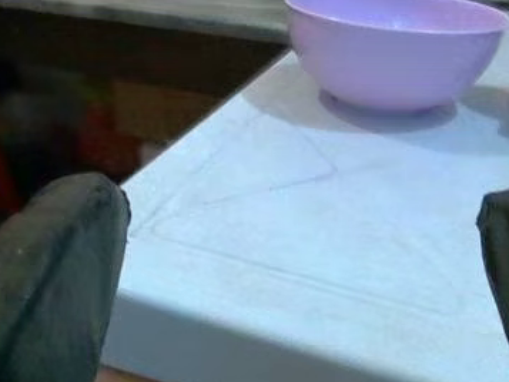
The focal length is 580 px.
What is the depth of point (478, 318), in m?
0.20
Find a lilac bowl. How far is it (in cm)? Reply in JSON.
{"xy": [385, 47], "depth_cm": 31.9}
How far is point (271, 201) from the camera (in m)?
0.26
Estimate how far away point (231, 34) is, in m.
0.58
